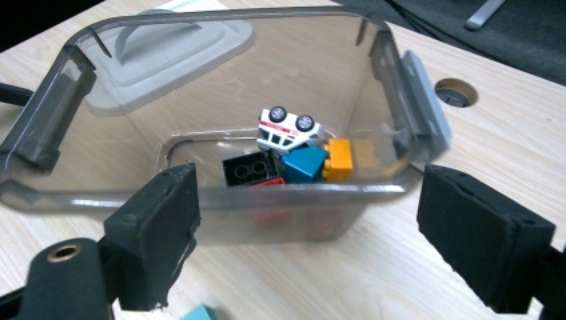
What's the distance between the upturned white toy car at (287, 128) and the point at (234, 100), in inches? 2.7 inches
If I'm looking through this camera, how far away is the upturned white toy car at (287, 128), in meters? 0.269 meters
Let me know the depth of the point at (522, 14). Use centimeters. 148.5 centimeters
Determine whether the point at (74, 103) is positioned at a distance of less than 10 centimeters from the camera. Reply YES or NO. NO
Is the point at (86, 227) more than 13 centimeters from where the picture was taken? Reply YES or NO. YES
